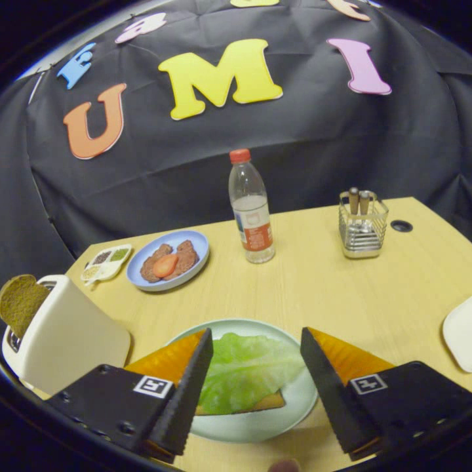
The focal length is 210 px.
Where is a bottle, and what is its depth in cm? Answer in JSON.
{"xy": [247, 191], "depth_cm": 34.2}
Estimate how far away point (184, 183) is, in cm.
67.6
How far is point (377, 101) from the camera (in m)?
0.465
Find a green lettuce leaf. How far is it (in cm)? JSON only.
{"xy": [255, 361], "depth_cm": 21.4}
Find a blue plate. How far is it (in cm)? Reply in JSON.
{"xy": [174, 238], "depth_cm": 55.0}
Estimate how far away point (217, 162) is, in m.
0.636
